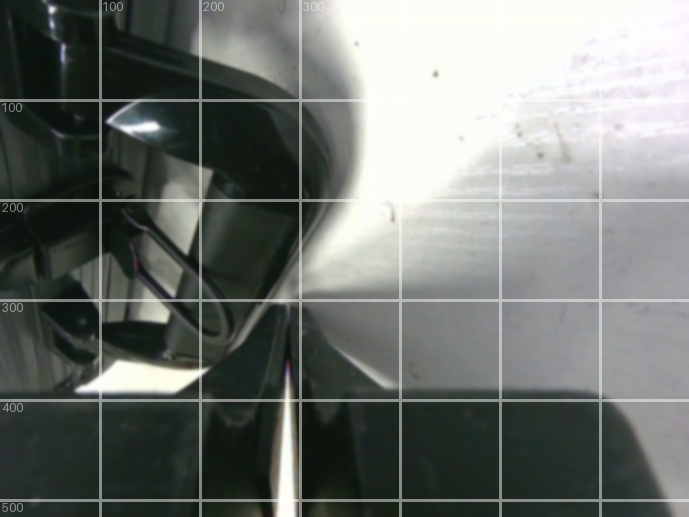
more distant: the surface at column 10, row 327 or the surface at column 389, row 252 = surface at column 10, row 327
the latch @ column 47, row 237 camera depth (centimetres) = 11.6
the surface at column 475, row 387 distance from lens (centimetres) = 12.4
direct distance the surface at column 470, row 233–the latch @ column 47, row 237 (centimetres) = 10.6
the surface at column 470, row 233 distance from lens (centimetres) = 10.1
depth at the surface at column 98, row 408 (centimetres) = 3.2
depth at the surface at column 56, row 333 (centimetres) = 16.9
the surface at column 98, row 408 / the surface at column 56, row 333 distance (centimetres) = 16.7
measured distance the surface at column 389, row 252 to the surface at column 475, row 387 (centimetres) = 4.2
